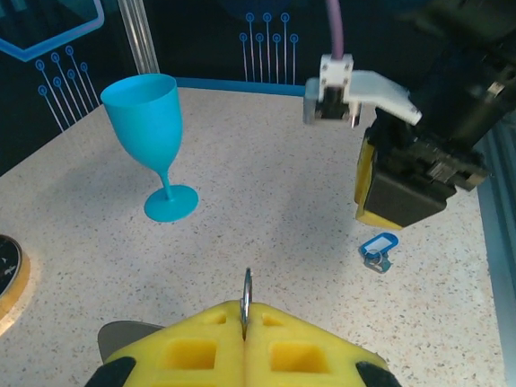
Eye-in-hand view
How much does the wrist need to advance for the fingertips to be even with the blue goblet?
Still 11.3 inches.
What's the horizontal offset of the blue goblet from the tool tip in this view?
Around 4.3 inches to the left.
